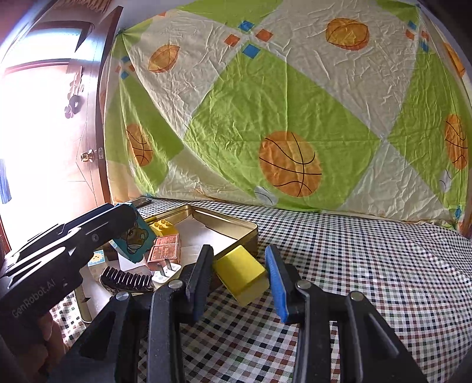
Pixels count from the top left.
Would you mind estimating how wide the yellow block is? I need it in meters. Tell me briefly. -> roughly 0.025 m
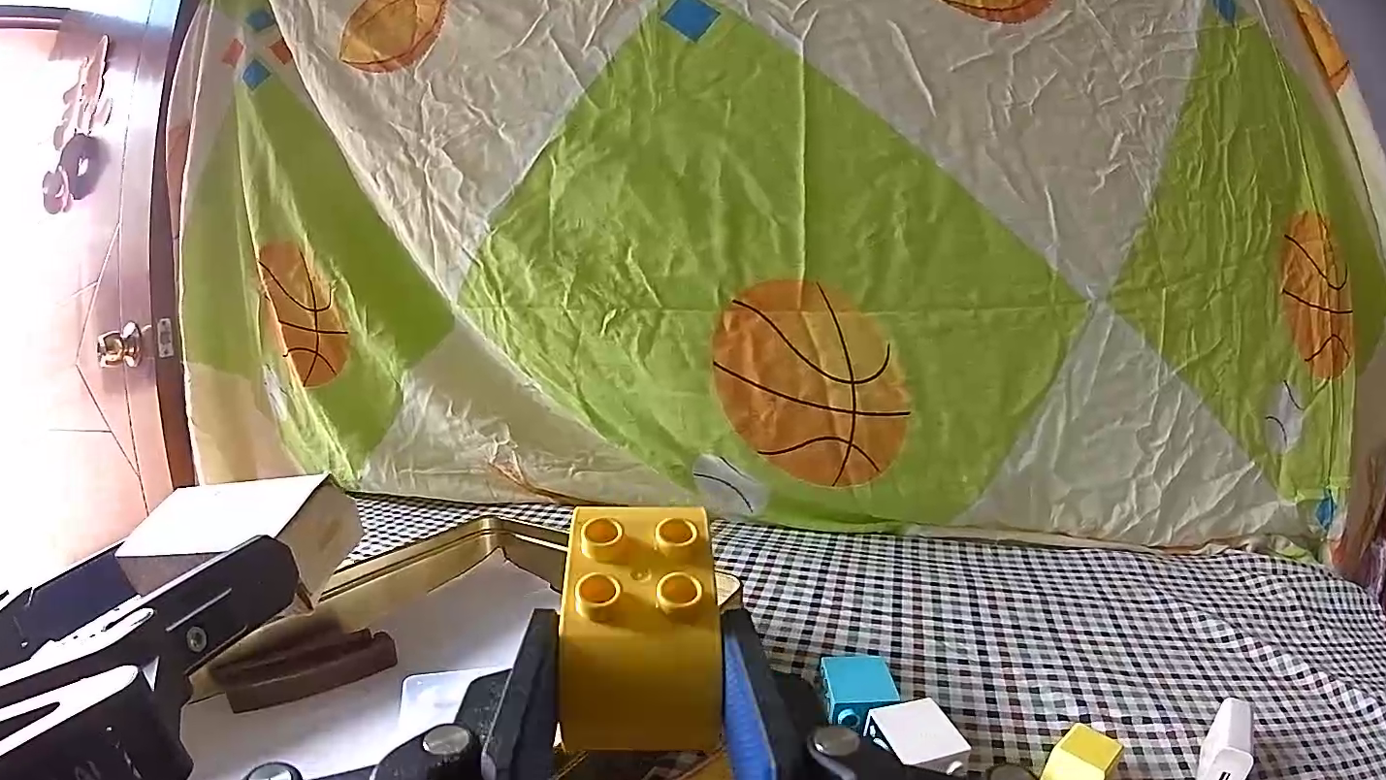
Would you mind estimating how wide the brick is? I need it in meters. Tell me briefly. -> roughly 0.031 m
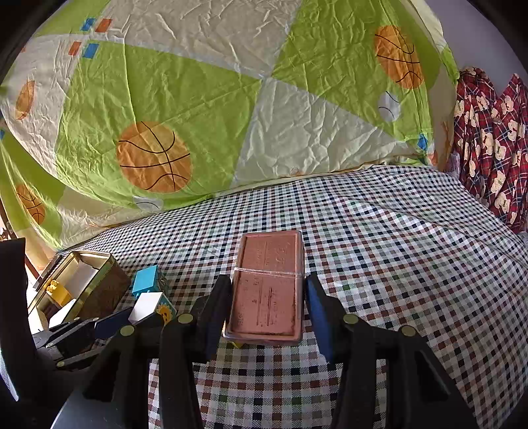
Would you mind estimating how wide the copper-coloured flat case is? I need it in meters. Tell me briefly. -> roughly 0.041 m
